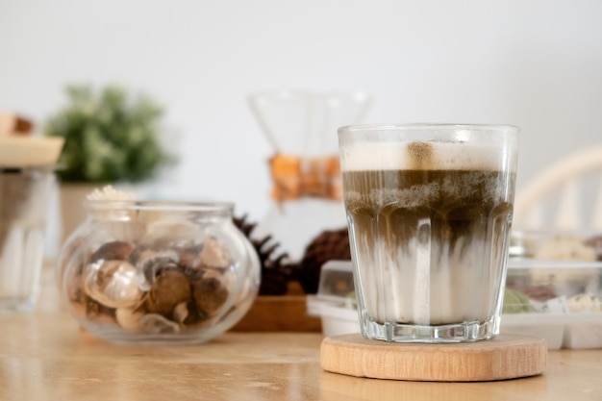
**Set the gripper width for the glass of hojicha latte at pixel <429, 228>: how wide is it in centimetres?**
It measures about 8.0 centimeters.

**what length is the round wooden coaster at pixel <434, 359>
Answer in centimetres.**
It measures roughly 10.9 centimeters.

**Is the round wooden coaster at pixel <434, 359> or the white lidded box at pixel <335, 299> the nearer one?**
the round wooden coaster

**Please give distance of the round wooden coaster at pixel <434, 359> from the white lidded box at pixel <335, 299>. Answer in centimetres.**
I'd say 17.3 centimeters.

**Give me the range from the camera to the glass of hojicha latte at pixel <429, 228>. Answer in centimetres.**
Depth: 74.5 centimeters.

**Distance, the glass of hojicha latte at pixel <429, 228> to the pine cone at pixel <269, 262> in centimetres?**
approx 25.5 centimeters

